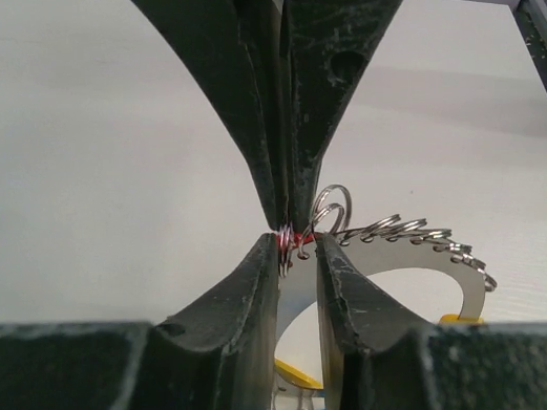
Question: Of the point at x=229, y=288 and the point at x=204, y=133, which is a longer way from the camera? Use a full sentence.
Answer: Comparing the point at x=229, y=288 with the point at x=204, y=133, the object at greater depth is the point at x=204, y=133.

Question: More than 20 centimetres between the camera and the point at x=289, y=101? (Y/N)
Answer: N

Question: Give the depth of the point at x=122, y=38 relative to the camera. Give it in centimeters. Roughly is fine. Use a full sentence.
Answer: The point at x=122, y=38 sits 49 centimetres from the camera.

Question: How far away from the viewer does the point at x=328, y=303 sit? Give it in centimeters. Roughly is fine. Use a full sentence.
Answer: From the lens, the point at x=328, y=303 is about 9 centimetres away.

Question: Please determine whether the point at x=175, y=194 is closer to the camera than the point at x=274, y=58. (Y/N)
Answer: N

